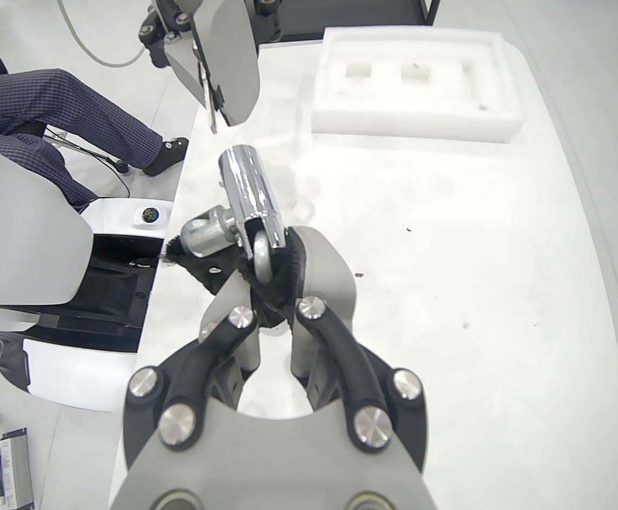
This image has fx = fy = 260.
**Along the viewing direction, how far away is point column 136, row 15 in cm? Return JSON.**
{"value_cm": 167.4}

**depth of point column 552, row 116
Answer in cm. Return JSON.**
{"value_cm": 114.3}

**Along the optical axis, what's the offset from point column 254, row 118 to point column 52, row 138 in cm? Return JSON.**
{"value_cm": 49.3}

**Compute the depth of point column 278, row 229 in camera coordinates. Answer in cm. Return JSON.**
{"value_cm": 9.5}

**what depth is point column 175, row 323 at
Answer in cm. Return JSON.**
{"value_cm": 33.6}

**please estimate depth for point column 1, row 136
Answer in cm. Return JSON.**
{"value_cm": 60.7}

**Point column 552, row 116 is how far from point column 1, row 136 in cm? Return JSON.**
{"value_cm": 208.6}

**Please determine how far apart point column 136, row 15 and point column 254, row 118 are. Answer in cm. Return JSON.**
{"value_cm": 234.4}

